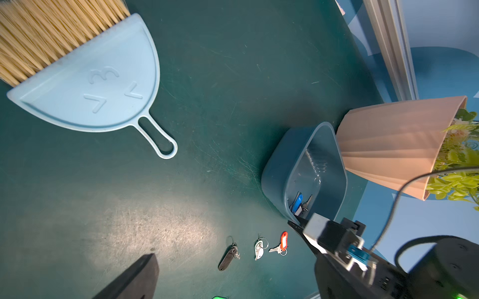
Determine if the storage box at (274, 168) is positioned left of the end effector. No
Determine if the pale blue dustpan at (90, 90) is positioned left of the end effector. Yes
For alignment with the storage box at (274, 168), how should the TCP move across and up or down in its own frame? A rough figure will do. Right 0.06 m, down 0.05 m
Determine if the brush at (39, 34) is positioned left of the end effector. Yes
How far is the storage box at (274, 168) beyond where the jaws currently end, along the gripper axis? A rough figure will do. 0.18 m
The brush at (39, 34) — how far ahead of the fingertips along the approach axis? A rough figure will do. 0.09 m
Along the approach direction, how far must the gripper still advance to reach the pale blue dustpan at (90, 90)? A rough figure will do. 0.10 m
